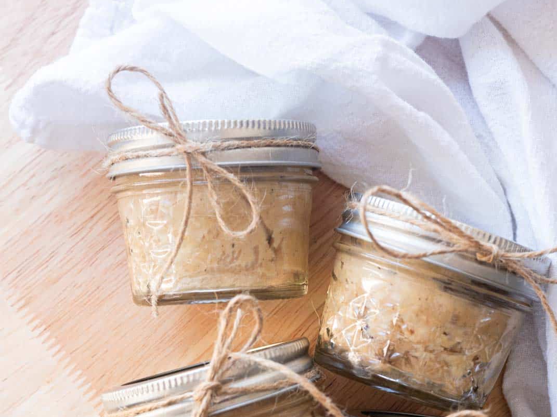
Give your best guess for how wide the small glass jar at (420, 311) is. [inches] Tell me briefly.
Answer:
I'd say 2.5 in.
Where along the depth axis is the small glass jar at (420, 311), counting from the camera? [inches] Tell me briefly.
Answer:
Depth: 12.8 in.
